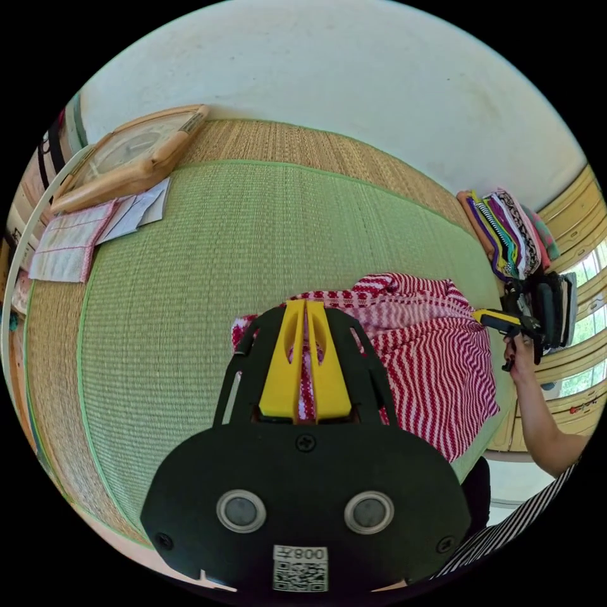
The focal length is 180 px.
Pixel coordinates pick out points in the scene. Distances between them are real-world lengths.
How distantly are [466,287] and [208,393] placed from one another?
25.85 inches

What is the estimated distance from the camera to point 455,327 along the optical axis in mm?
312

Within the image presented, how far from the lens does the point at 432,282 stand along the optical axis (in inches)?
12.99

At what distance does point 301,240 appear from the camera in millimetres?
273

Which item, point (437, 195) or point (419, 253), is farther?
point (437, 195)

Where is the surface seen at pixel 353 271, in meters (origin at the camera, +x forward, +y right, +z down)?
(0.287, 0.075, -0.061)

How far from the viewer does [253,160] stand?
11.82 inches

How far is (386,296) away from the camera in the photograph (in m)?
0.256

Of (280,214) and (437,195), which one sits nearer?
(280,214)

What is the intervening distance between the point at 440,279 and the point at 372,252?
213 millimetres

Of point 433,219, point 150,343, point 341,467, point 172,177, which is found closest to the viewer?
point 341,467

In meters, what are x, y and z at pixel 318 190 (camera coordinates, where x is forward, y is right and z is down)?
(0.321, 0.023, -0.243)

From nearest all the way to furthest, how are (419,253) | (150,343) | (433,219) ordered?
(150,343) < (419,253) < (433,219)

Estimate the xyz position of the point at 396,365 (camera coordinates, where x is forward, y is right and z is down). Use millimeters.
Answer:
(246, 135, 88)

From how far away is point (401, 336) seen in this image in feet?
0.857

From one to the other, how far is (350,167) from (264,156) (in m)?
0.230

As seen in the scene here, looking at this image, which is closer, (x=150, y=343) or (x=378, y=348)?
(x=150, y=343)

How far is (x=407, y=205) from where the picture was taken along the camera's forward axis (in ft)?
1.351

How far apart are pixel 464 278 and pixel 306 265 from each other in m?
0.499

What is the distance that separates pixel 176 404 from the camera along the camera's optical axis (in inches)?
6.52

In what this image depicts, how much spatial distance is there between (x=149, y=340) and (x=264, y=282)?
0.178 metres

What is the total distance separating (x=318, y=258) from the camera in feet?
0.900

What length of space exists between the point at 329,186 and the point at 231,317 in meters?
0.335
